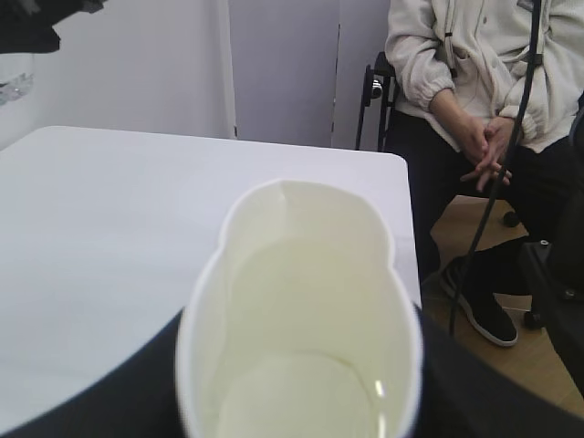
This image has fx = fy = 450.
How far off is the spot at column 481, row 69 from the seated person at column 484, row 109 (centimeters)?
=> About 9.9 centimeters, straight-line.
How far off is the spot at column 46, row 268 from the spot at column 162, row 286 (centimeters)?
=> About 12.2 centimeters, straight-line.
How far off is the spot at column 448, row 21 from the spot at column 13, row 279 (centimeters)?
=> About 104.0 centimeters, straight-line.
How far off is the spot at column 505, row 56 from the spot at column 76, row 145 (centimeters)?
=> About 98.5 centimeters, straight-line.
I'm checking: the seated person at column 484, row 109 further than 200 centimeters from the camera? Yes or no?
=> no
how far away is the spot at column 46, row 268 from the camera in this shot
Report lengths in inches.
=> Depth: 17.5 inches.
